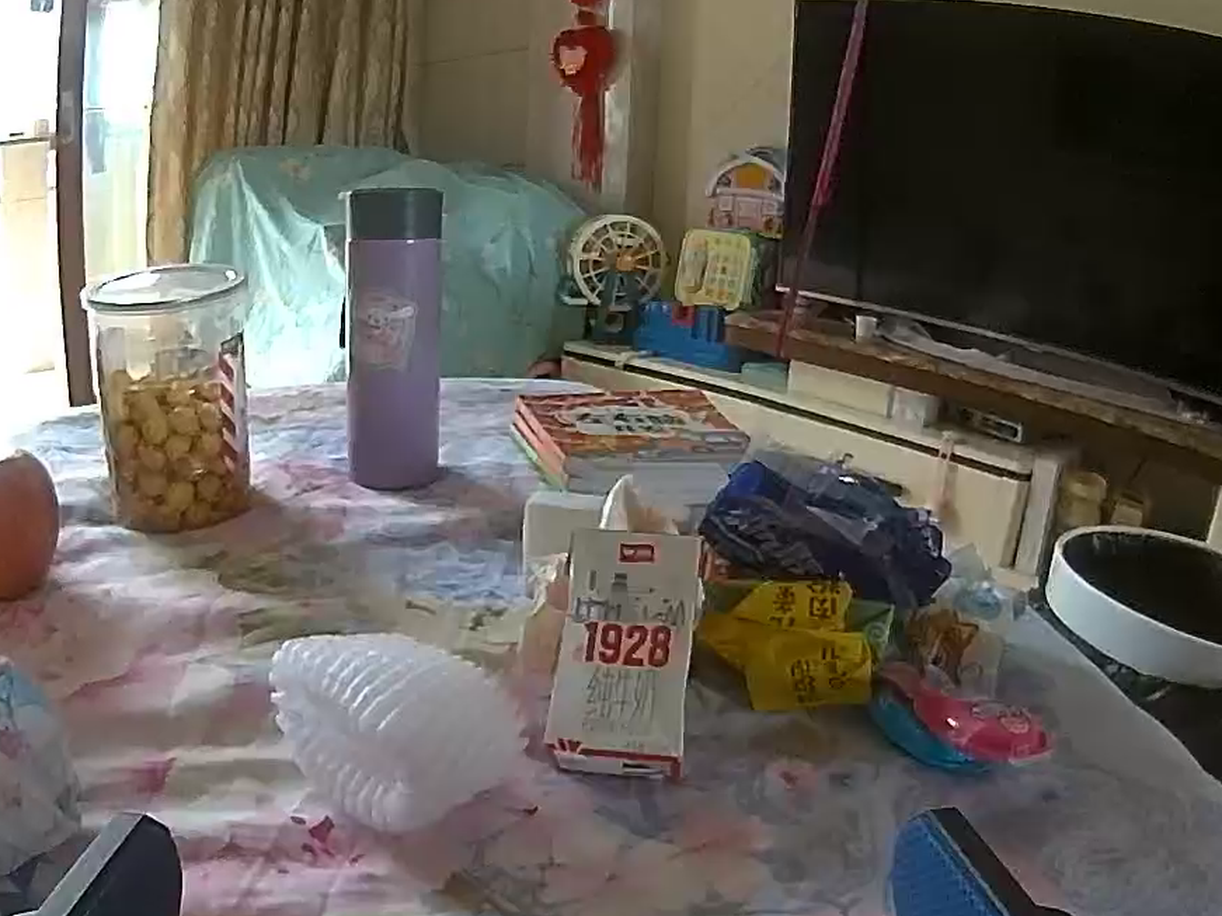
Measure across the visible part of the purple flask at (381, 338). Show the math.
True size: about 5.7 cm
Edge pixels: (348, 338), (439, 338)
Size in the image = 439 - 348 = 91 px
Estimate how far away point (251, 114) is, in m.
2.105
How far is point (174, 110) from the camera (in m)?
1.923
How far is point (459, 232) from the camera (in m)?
1.961
